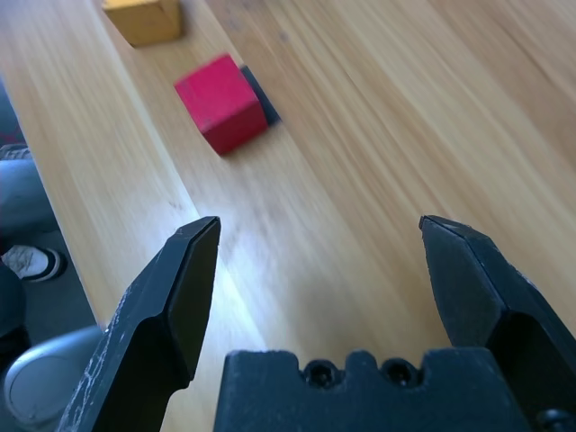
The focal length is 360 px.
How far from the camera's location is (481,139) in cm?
22.9

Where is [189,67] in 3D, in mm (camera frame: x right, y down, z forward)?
(-68, -109, 264)

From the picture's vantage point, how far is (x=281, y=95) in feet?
0.826

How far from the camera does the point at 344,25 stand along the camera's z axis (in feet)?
0.856

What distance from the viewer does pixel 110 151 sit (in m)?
0.253

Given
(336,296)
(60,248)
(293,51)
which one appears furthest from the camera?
(60,248)

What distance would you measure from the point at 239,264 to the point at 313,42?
0.554 ft

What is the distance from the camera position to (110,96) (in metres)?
0.264

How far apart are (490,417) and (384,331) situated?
0.533ft

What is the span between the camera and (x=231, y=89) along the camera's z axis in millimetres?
213

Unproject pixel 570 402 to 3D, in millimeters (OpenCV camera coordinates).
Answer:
(52, 34, 63)

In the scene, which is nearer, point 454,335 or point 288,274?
point 454,335

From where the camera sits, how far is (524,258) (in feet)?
0.683

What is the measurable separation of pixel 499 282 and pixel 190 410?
0.190 m

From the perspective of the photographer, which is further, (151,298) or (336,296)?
(336,296)

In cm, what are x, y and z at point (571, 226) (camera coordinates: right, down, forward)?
(17.4, 0.7, 21.0)

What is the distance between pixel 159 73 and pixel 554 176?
0.910 feet

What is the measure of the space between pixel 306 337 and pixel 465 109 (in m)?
0.181

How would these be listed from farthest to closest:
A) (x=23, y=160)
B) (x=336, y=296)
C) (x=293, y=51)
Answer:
(x=23, y=160) → (x=293, y=51) → (x=336, y=296)

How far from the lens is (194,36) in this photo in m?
0.271

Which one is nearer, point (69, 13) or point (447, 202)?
point (447, 202)

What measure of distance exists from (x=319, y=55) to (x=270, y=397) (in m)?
0.249

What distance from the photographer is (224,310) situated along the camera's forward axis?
21.9cm
